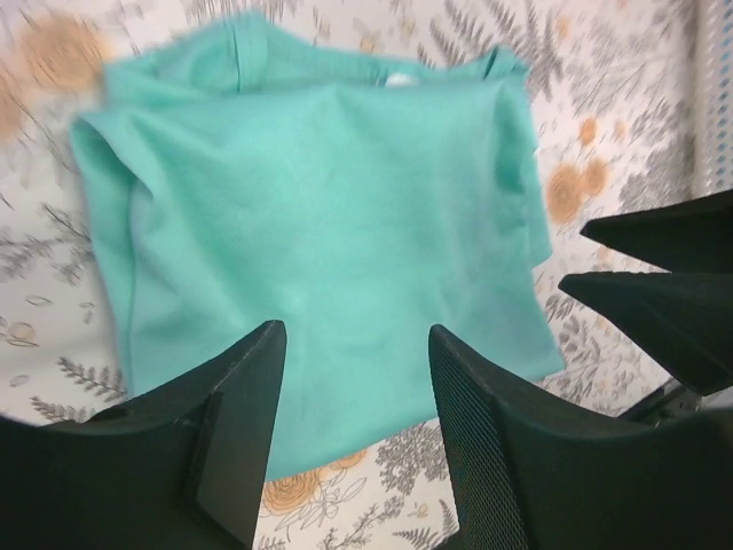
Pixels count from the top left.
how much distance between gripper fingers and the floral cloth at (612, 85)
(in cm) Roughly is fine. Number only. -> 35
